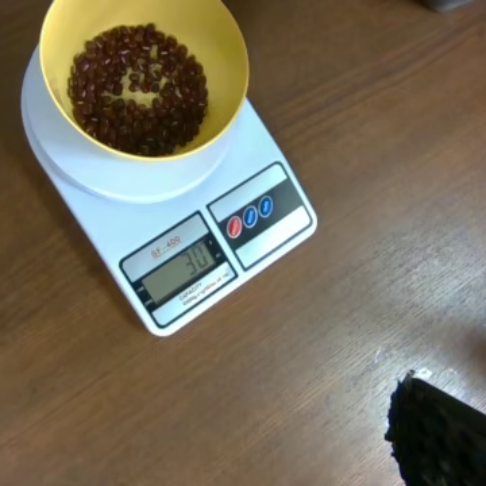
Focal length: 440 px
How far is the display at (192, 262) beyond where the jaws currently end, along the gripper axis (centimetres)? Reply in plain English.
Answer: The forward offset of the display at (192, 262) from the gripper's fingertips along the tool axis is 20.2 centimetres.
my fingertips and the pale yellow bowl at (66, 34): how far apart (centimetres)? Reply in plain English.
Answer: The gap from the gripper tips to the pale yellow bowl at (66, 34) is around 24.0 centimetres.
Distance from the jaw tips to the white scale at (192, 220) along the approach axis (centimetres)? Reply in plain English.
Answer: The along-axis distance from the fingertips to the white scale at (192, 220) works out to 21.3 centimetres.
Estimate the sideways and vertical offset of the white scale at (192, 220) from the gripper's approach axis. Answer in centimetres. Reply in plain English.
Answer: Aligning the claw with the white scale at (192, 220) in the tool frame takes 0.2 centimetres left and 4.9 centimetres down.
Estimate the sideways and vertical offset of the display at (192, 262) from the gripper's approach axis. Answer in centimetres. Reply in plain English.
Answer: To line the gripper up with the display at (192, 262) in its own frame, it should move 0.2 centimetres left and 7.6 centimetres down.
